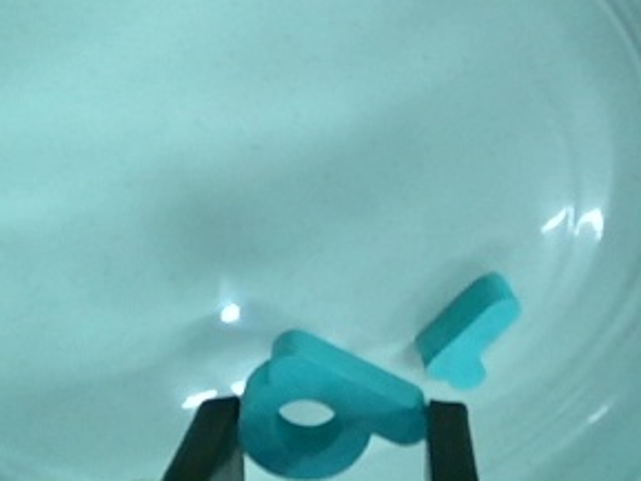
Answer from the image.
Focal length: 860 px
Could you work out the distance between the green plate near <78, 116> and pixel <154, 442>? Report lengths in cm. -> 8.1 cm
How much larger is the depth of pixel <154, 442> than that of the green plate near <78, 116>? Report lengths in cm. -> 5.2 cm
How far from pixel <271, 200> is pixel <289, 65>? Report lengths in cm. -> 2.8 cm
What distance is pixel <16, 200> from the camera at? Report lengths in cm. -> 14.9 cm
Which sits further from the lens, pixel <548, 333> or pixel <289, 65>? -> pixel <548, 333>
